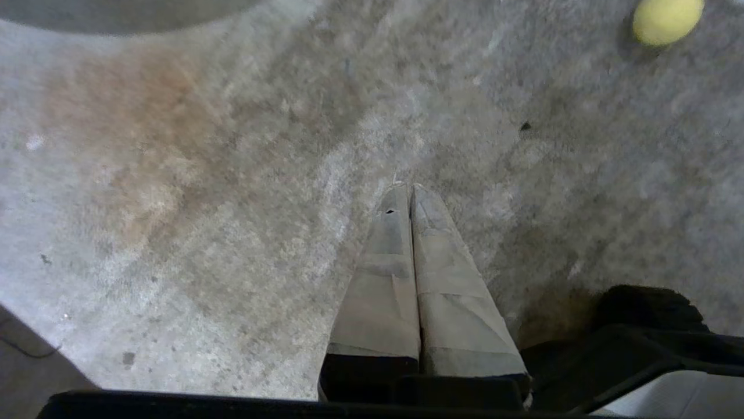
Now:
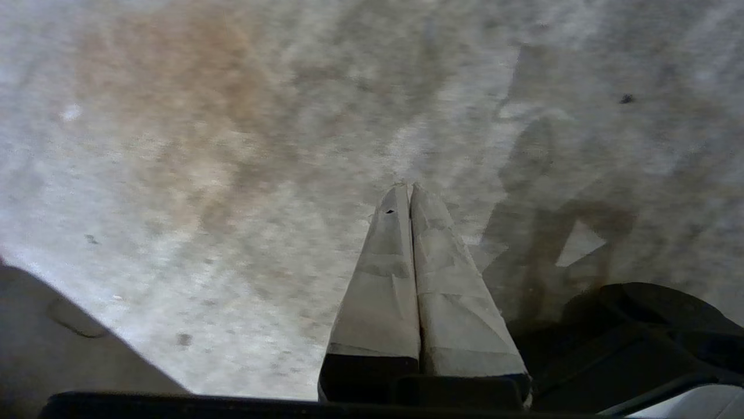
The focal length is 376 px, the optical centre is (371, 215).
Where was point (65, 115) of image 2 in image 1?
[28, 144]
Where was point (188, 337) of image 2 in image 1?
[132, 356]
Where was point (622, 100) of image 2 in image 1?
[521, 127]
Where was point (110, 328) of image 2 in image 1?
[57, 348]
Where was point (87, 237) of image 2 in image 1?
[41, 257]
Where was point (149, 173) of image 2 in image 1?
[102, 196]
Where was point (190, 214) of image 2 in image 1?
[138, 234]
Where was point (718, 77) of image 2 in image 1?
[600, 107]
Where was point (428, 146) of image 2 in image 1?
[352, 169]
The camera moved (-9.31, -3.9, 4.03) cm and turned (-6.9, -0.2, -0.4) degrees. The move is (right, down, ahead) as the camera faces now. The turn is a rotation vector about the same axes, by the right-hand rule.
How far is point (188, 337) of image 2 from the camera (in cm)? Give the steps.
Match in image 1: (132, 356)
Lens distortion: small
With the camera's turn undone = (132, 356) rotated by (6.9, 0.2, 0.4) degrees = (142, 305)
Parallax in x = 142 - 188 = -46 px
Pixels from centre = 142 - 371 = -229 px
Depth = (focal length × move right - pixels from centre × move ahead) / parallax = (376 × (-9.31) - (-229) × 4.03) / (-46) = (-3500.56 - (-922.87)) / (-46) = -2577.69 / (-46) = 56.0 cm
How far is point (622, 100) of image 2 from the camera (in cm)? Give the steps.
Match in image 1: (521, 127)
Lens distortion: small
With the camera's turn undone = (521, 127) rotated by (6.9, 0.2, 0.4) degrees = (529, 79)
Parallax in x = 529 - 622 = -93 px
Pixels from centre = 529 - 371 = 158 px
Depth = (focal length × move right - pixels from centre × move ahead) / parallax = (376 × (-9.31) - 158 × 4.03) / (-93) = (-3500.56 - 636.74) / (-93) = -4137.3 / (-93) = 44.5 cm
